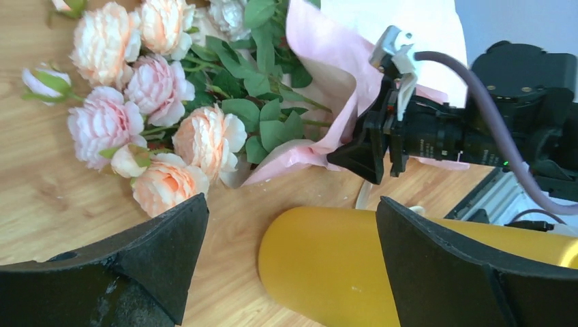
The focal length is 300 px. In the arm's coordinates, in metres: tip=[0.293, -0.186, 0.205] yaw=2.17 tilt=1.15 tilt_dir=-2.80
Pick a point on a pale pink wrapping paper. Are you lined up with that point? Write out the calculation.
Pale pink wrapping paper: pixel (332, 49)
Going straight down, the gripper lands at: (200, 211)
Error right in the picture ≈ 0.111 m
Error up in the picture ≈ 0.178 m
Picture right, in the arm's axes = (cos(yaw), sin(yaw)) = (cos(2.17), sin(2.17)) = (-0.564, 0.826)
Picture up, in the arm's axes = (-sin(yaw), cos(yaw)) = (-0.826, -0.564)
Move = error right * picture right + error up * picture up = 0.111 * (-0.564, 0.826) + 0.178 * (-0.826, -0.564) = (-0.210, -0.009) m
Goal = tip + move = (0.293, -0.186) + (-0.210, -0.009) = (0.083, -0.195) m
Distance to move = sqrt((-0.210)^2 + (-0.009)^2) = 0.210 m
Lined up (within 0.02 m)? 0.210 >= 0.02, so no
